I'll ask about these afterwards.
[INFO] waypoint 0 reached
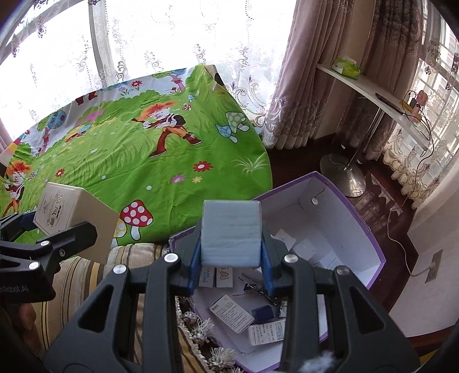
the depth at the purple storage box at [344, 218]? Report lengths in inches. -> Approx. 11.6 inches
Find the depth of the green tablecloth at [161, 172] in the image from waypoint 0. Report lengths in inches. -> Approx. 12.5 inches
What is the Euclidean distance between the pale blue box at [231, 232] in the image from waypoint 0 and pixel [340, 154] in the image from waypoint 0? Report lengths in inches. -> Approx. 60.7 inches
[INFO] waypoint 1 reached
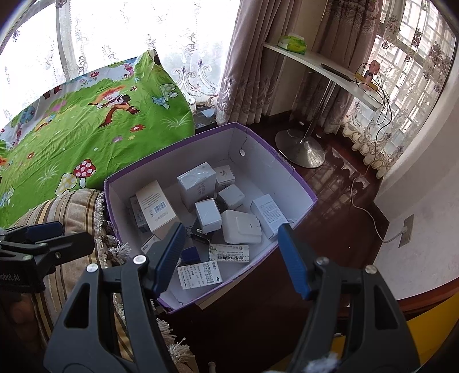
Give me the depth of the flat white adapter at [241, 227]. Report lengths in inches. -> Approx. 12.4 inches
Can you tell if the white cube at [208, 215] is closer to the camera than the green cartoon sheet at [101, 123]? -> Yes
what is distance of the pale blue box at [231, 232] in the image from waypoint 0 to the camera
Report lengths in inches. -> Approx. 3.8 inches
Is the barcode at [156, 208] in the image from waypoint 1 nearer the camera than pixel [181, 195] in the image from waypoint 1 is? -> Yes
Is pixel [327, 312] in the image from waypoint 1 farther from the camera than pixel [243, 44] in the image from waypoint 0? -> No
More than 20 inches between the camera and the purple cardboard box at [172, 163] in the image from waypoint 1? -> No
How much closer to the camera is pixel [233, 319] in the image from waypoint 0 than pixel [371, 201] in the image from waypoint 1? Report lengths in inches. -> 33.9 inches
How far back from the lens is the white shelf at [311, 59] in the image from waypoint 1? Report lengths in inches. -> Approx. 27.9 inches
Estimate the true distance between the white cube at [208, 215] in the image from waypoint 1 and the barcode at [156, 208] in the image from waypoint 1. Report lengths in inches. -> Approx. 3.5 inches
